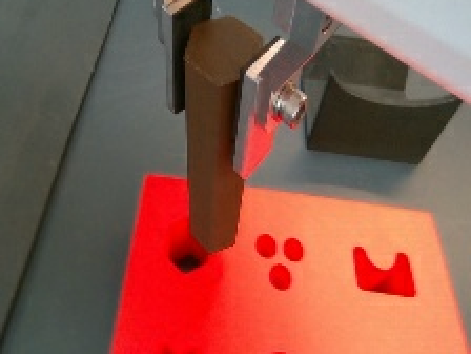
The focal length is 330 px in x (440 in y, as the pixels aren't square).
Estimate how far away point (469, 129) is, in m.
0.364
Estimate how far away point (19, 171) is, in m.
0.289
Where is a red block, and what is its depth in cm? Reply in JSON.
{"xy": [350, 308], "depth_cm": 22.2}
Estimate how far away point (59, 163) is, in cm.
32.8
